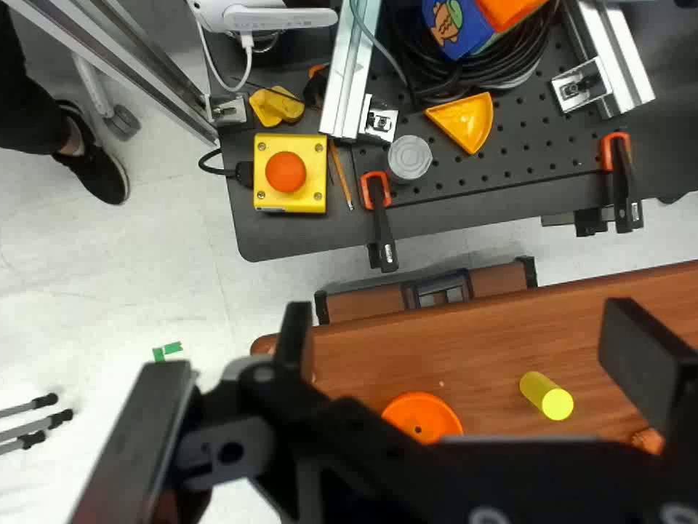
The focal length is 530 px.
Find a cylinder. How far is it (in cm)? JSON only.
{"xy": [548, 397], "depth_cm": 51.3}
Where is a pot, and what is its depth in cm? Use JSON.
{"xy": [422, 415], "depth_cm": 56.0}
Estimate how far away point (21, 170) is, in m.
1.310
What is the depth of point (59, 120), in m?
0.985
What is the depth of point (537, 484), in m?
0.086
